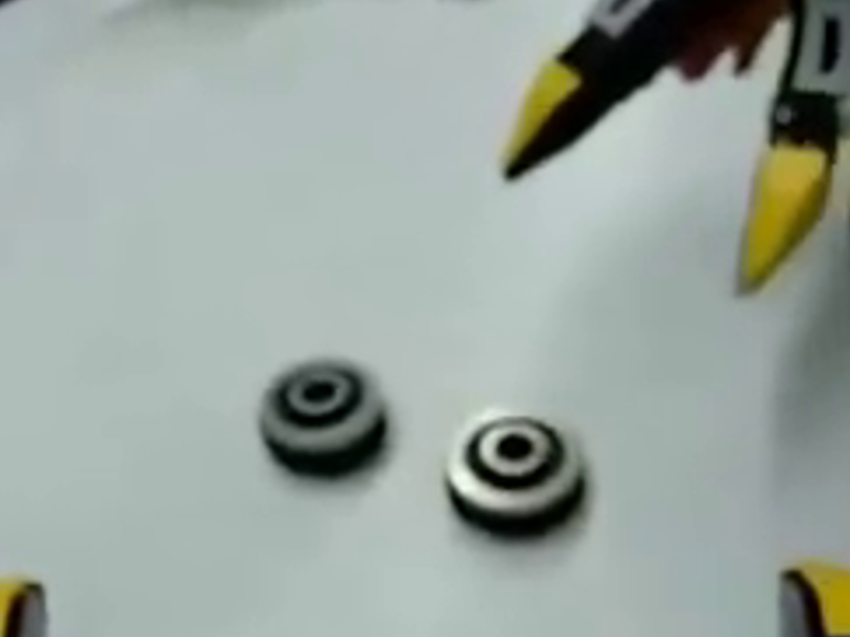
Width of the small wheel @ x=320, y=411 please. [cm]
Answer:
4.1 cm
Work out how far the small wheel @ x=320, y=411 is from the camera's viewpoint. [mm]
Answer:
235 mm
